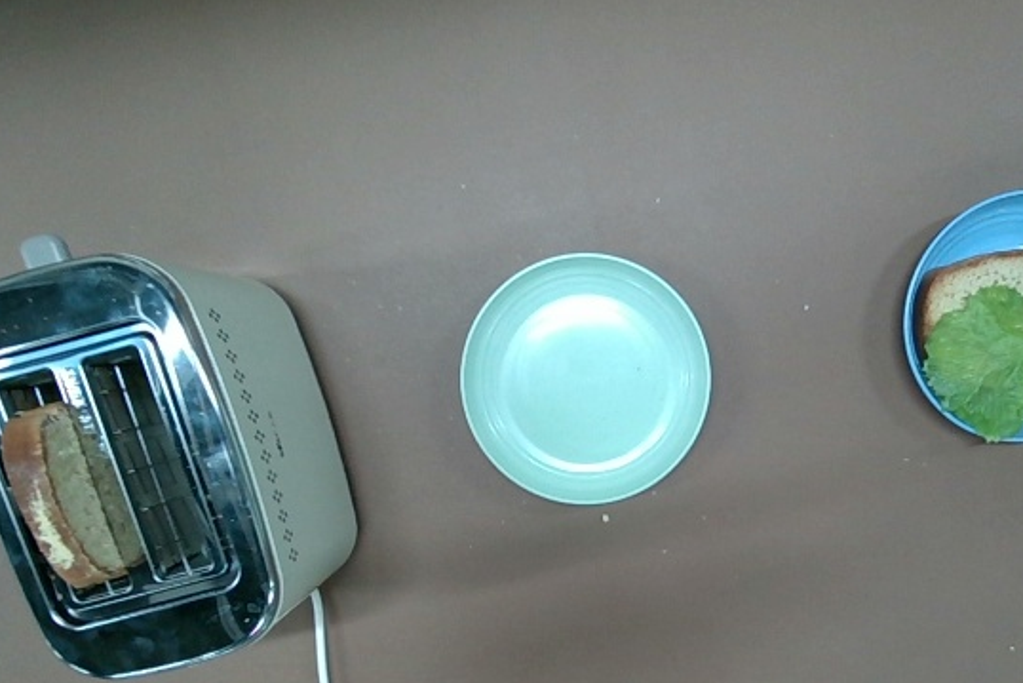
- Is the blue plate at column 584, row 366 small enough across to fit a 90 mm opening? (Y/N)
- N
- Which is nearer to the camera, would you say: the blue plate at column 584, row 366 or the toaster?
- the toaster
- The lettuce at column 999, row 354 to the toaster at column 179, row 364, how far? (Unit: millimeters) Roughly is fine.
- 572 mm
